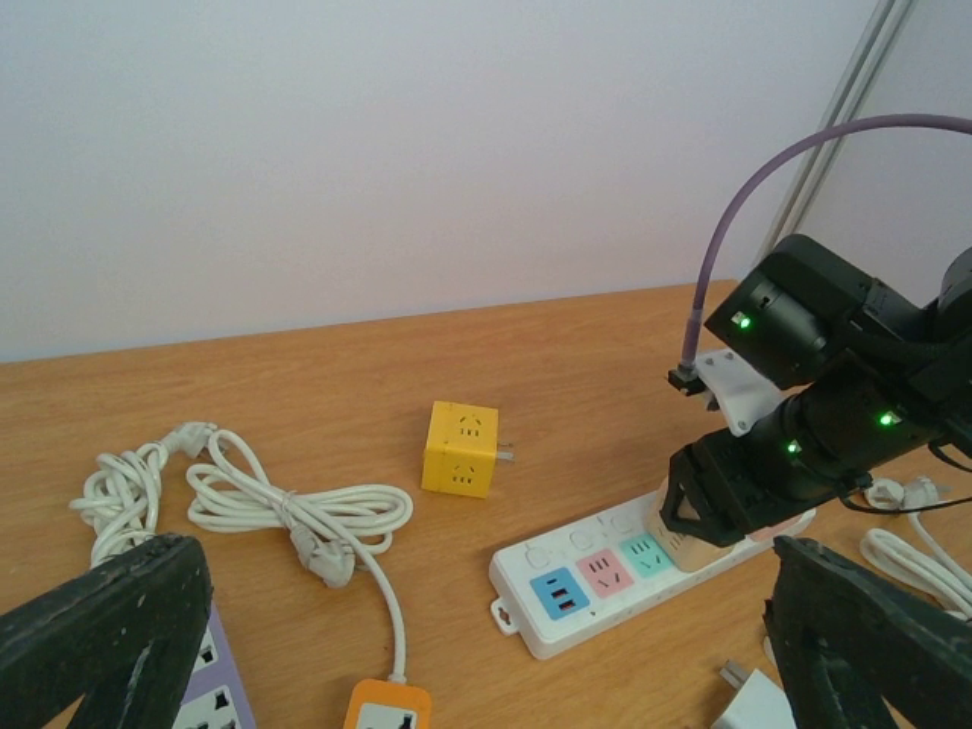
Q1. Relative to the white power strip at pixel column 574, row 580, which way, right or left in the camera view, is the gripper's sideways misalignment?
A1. left

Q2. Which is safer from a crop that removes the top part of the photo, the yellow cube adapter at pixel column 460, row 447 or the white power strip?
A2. the white power strip

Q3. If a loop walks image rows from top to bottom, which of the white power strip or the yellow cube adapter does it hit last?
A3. the white power strip

